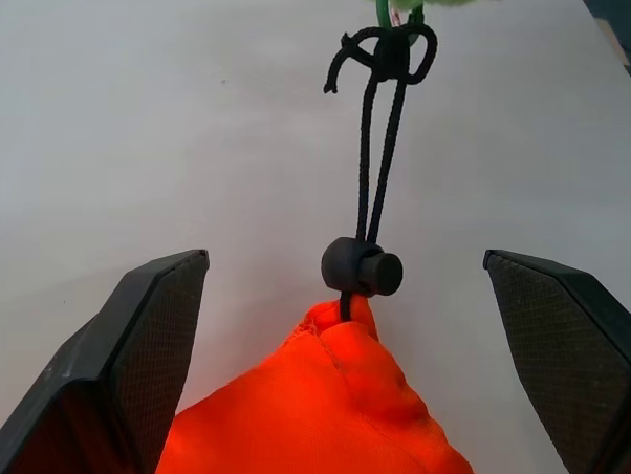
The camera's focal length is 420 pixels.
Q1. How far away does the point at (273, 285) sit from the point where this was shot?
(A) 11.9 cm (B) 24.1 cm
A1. A

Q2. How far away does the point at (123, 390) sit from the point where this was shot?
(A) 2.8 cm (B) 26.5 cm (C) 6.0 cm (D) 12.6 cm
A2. C

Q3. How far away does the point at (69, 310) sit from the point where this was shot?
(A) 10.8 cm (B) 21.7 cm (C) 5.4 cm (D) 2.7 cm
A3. A

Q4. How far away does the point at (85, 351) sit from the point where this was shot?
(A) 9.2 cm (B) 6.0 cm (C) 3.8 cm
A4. B

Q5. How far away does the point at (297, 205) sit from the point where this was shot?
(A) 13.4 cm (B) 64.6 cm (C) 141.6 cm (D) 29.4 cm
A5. A

